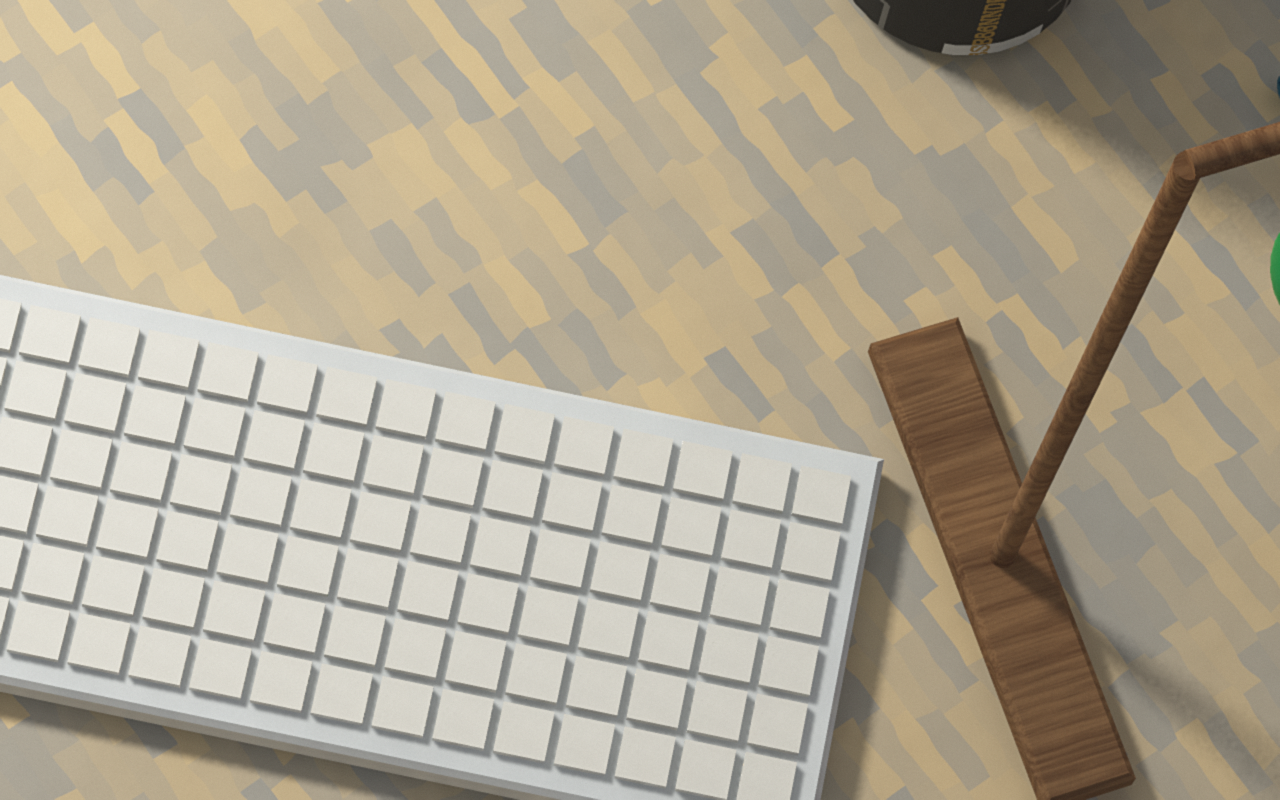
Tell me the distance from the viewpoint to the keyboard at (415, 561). Around 1.48m
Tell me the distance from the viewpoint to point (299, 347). Around 1.51m
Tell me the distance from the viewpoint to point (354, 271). Around 1.53m
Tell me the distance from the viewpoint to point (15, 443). Around 1.48m
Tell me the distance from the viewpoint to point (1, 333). Around 1.50m
